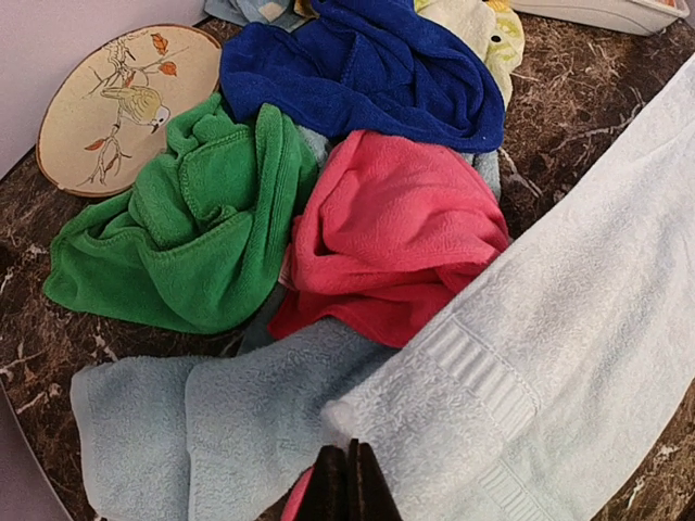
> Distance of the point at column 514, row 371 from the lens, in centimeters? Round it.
It's roughly 14 centimeters from the lens.
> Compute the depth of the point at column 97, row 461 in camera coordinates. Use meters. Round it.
Depth: 0.20 meters.
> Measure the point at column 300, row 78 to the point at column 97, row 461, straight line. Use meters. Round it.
Close to 0.33 meters.
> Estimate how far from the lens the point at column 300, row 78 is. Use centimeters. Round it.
27 centimeters or so.
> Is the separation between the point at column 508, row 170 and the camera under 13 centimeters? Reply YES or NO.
NO
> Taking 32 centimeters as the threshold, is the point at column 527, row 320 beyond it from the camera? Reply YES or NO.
NO
